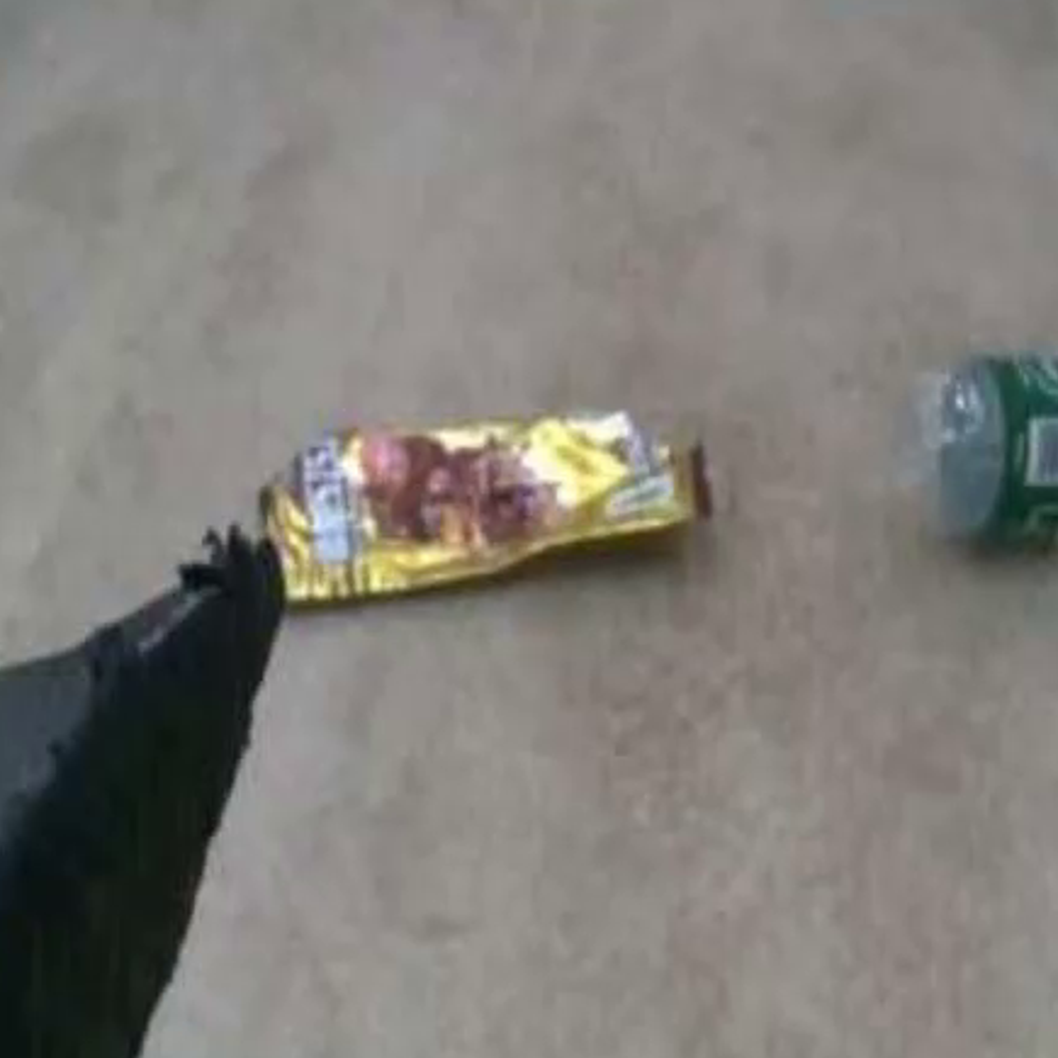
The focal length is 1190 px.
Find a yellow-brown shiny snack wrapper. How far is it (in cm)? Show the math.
Position in the image: (380, 514)
Endpoints: (266, 526), (704, 466)
Size in the image = sqrt((704 - 266)^2 + (526 - 466)^2) = 442 px
Actual size ≈ 19.5 cm
Depth = focal length * actual size / size in the image = 1190 * 19.5 / 442 = 52.5 cm
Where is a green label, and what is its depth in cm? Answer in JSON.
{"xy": [1054, 397], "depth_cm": 49.3}
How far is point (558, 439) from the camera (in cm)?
54.5
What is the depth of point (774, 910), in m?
0.430
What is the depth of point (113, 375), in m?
0.600
